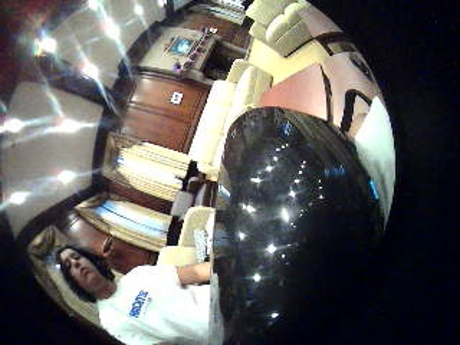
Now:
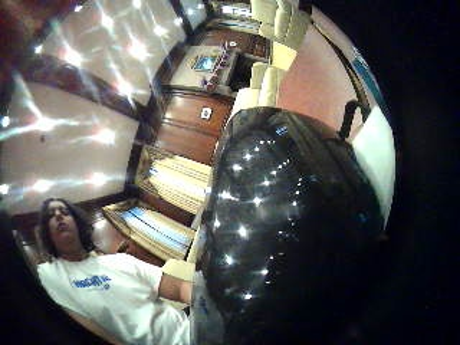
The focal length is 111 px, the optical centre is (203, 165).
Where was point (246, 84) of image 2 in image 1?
[220, 72]
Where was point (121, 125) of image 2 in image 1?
[84, 112]
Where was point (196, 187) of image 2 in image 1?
[167, 174]
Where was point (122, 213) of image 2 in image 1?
[96, 209]
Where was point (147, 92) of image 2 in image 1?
[114, 74]
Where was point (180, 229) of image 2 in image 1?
[156, 216]
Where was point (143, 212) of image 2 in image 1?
[116, 204]
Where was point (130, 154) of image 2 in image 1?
[94, 144]
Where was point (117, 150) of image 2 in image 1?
[81, 140]
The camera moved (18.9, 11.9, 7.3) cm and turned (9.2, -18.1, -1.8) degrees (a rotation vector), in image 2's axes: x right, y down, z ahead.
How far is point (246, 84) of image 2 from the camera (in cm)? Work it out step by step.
Match in image 1: (220, 72)
Lens distortion: too large to triangulate
Depth ~ 292.0 cm
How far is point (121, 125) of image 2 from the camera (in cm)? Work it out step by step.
Match in image 1: (84, 112)
Lens distortion: too large to triangulate
Depth ~ 303.5 cm
